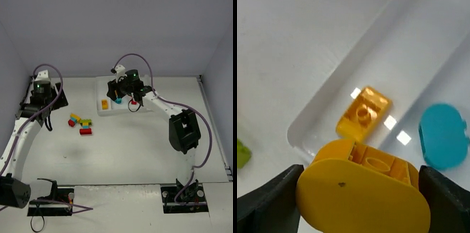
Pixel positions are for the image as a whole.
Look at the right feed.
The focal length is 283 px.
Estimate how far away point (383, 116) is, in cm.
30.3
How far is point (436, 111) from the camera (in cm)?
26.7
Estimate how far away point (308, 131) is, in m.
0.311
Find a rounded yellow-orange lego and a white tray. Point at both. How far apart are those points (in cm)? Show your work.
Rounded yellow-orange lego: at (363, 208), depth ≈ 12.2 cm
White tray: at (322, 98), depth ≈ 29.6 cm
Offset in the image plane ≈ 8.0 cm
Depth offset = 29.6 - 12.2 = 17.4 cm
Straight-line distance = sqrt(offset in the image plane^2 + depth offset^2) = sqrt(8.0^2 + 17.4^2) = 19.2 cm
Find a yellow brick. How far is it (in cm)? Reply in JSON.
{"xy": [363, 113], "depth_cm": 29.2}
